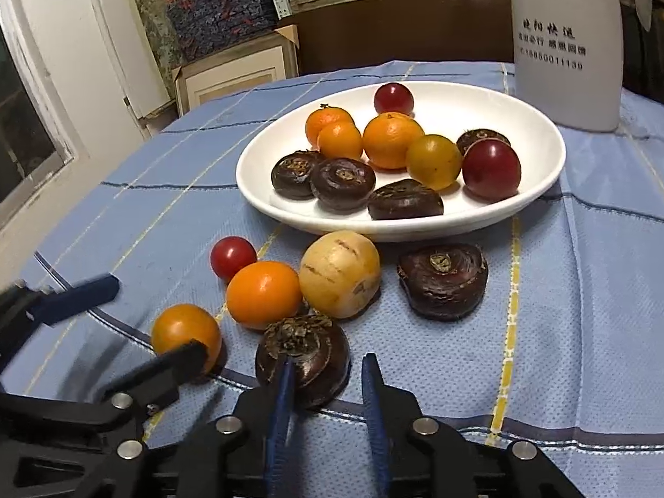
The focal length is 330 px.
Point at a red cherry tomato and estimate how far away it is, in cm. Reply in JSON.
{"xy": [234, 257], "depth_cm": 18.8}
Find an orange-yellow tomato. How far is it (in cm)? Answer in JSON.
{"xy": [187, 331], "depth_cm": 14.6}
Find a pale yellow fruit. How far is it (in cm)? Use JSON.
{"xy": [340, 273], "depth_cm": 14.1}
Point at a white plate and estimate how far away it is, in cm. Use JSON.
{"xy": [541, 129], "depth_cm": 20.2}
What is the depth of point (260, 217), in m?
0.249
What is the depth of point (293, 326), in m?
0.139
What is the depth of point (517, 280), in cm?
15.6
